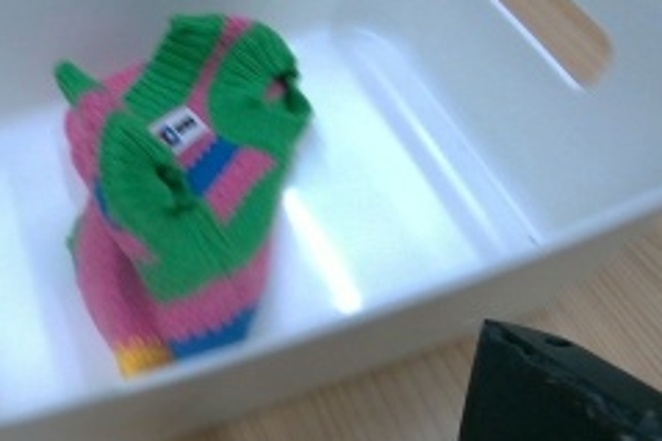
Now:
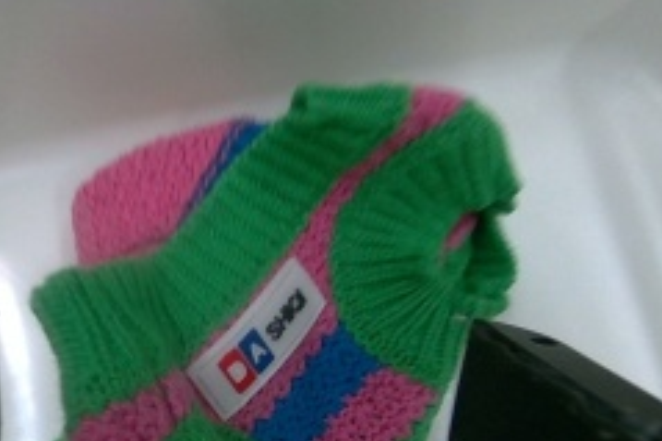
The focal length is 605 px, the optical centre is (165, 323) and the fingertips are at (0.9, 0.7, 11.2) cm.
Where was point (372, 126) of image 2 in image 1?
[209, 31]
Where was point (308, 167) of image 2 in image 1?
[183, 60]
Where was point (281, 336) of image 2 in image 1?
[184, 134]
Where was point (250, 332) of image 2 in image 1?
[166, 133]
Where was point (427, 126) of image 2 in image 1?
[238, 32]
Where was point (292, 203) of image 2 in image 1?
[179, 82]
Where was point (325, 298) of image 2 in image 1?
[206, 122]
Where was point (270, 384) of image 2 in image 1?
[181, 158]
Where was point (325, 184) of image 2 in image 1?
[195, 71]
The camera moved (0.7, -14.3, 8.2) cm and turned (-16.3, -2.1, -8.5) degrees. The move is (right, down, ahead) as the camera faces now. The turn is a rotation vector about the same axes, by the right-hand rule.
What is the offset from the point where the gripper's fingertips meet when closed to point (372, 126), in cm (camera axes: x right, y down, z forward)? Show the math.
Match in image 1: (209, 31)
Lens distortion: small
Corrected for the turn = (209, 31) rotated by (16.3, 2.1, 8.5) degrees = (310, -210)
Shift in y = -210 - 126 = -336 px
Pixels from centre = -210 - 323 = -533 px
Depth = (focal length * move down - pixels from centre * move ahead) / shift = (605 * (-14.3) - (-533) * 8.2) / (-336) = (-8651.5 - (-4370.6)) / (-336) = -4280.9 / (-336) = 12.7 cm
Right of the camera = (x - centre x) * depth / focal length = (372 - 165) * 12.7 / 605 = 4.3 cm
Down from the camera = (y - centre y) * depth / focal length = (126 - 323) * 12.7 / 605 = -4.1 cm
Offset = (right, down, depth) - fingertips = (4.3, -4.1, 12.7) - (0.9, 0.7, 11.2) = (3.4, -4.8, 1.5) cm
Between the fingers? no
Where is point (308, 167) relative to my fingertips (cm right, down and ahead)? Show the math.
Match in image 1: (183, 60)
Lens distortion: small
Corrected for the turn = (183, 60) rotated by (16.3, 2.1, 8.5) degrees = (272, -173)
Shift in y = -173 - 167 = -340 px
Pixels from centre = -173 - 323 = -496 px
Depth = (focal length * move down - pixels from centre * move ahead) / shift = (605 * (-14.3) - (-496) * 8.2) / (-340) = (-8651.5 - (-4067.2)) / (-340) = -4584.3 / (-340) = 13.5 cm
Right of the camera = (x - centre x) * depth / focal length = (308 - 165) * 13.5 / 605 = 3.2 cm
Down from the camera = (y - centre y) * depth / focal length = (167 - 323) * 13.5 / 605 = -3.5 cm
Offset = (right, down, depth) - fingertips = (3.2, -3.5, 13.5) - (0.9, 0.7, 11.2) = (2.3, -4.2, 2.3) cm
Between the fingers? no
